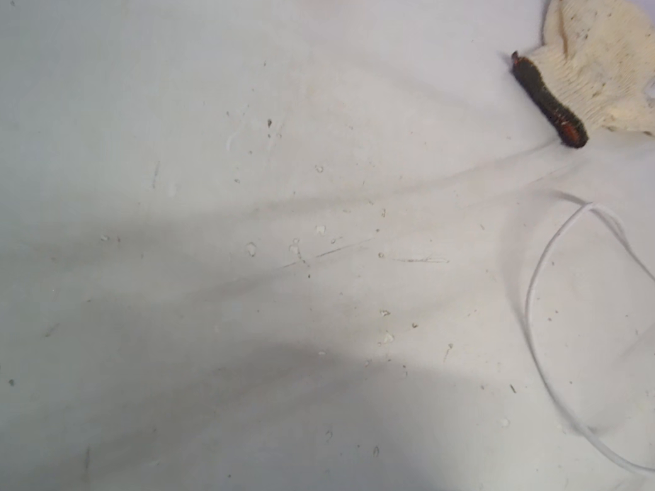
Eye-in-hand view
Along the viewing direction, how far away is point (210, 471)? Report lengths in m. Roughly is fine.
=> 0.15 m.
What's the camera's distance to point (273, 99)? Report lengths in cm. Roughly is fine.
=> 22 cm.
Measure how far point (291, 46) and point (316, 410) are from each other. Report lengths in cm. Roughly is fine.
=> 17 cm.
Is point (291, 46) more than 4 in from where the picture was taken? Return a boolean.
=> True
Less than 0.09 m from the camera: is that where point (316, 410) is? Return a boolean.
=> False
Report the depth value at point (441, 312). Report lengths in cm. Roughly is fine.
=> 20 cm.
